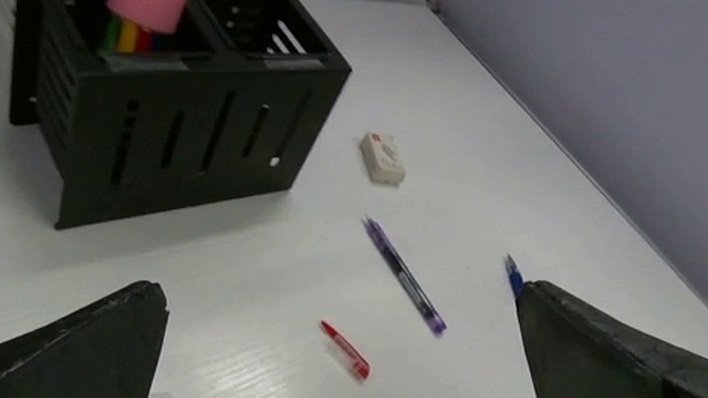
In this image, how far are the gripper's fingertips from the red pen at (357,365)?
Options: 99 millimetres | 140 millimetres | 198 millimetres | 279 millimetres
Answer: 279 millimetres
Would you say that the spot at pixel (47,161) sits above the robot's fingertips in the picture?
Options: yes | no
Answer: yes
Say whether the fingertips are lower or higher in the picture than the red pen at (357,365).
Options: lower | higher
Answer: higher
